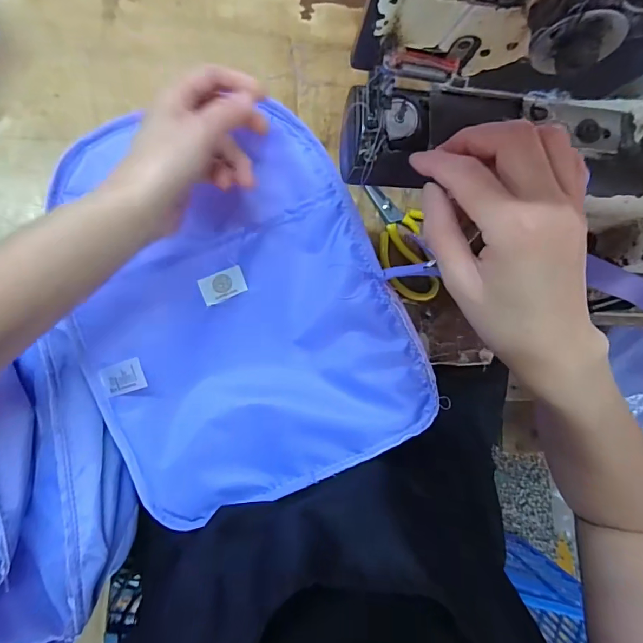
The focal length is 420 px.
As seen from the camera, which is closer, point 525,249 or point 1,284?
point 525,249

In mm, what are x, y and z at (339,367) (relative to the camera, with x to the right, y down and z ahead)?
(17, 44, 401)

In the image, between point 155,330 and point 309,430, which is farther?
point 309,430

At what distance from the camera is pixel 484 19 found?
0.545ft

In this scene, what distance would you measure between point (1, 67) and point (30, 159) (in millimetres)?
100

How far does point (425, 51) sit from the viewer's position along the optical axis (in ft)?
0.603

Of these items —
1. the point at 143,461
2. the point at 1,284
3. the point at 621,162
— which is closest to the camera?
the point at 1,284

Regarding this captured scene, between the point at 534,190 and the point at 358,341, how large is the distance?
21.8 cm

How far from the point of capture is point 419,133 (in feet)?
0.930

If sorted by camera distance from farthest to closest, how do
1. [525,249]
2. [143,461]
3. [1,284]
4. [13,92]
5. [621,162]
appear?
[13,92]
[143,461]
[621,162]
[1,284]
[525,249]

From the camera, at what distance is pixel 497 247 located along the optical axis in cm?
20.9

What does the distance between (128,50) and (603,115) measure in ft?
1.555

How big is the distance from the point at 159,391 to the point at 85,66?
36.9 centimetres

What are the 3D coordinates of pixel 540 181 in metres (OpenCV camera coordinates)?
(0.107, -0.069, 0.207)

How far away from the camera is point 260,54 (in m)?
0.502

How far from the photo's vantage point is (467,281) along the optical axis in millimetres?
232

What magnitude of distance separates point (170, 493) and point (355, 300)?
24.1cm

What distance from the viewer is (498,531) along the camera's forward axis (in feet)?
1.776

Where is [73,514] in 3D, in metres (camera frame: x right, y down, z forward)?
(-0.205, 0.160, 0.350)

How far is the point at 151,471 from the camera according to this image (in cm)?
37.0

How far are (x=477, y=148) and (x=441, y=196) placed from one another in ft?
0.098

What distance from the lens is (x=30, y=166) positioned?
44.2cm

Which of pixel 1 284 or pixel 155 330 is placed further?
pixel 155 330
